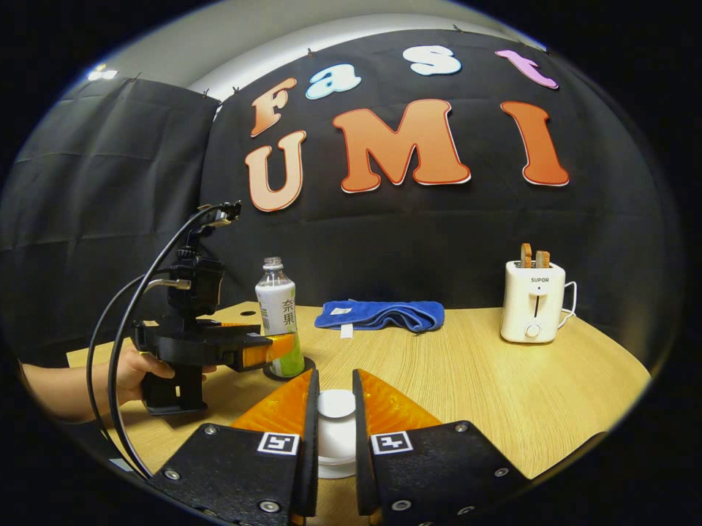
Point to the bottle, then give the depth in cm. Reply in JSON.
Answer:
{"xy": [279, 314], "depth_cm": 31.2}

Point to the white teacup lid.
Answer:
(337, 402)

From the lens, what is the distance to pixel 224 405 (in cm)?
23.9

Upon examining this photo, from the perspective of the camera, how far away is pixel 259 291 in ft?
0.996

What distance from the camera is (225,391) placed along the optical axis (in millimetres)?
279

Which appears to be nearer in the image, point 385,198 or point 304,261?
point 385,198

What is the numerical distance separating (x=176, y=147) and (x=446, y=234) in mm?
1226

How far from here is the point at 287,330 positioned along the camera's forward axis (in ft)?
1.043

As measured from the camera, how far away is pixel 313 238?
0.670 metres

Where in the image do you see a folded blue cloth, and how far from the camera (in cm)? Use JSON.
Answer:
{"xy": [382, 315], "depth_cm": 52.9}

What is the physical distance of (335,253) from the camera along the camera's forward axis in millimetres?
655

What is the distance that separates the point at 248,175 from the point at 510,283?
84.7 cm

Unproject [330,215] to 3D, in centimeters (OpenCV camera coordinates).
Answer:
(-5.7, -15.0, 63.7)

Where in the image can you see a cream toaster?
(534, 310)

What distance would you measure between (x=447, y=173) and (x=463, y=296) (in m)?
0.346

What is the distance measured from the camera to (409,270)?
58.4 centimetres

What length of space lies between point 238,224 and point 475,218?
0.765m

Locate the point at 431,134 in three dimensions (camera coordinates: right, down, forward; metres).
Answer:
(0.210, -0.367, 0.478)

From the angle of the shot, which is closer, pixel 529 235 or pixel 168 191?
pixel 529 235

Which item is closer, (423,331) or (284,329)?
(284,329)

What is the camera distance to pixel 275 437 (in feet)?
0.210
